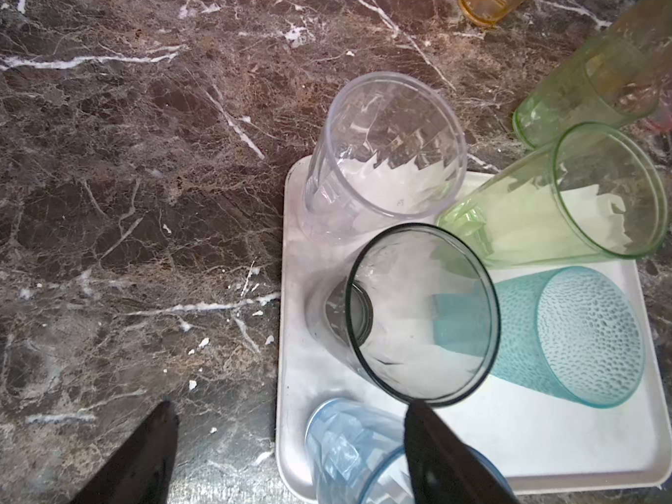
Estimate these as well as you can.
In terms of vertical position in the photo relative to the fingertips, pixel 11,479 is further down.
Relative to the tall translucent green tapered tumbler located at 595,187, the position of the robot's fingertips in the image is lower.
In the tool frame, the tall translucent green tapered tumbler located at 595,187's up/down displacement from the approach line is 0.008 m up.
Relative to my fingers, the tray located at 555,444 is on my right.
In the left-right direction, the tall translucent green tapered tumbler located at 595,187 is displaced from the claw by 0.215 m to the right.
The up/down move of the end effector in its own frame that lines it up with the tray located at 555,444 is 0.217 m down.
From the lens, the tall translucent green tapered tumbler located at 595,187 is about 0.233 m away.
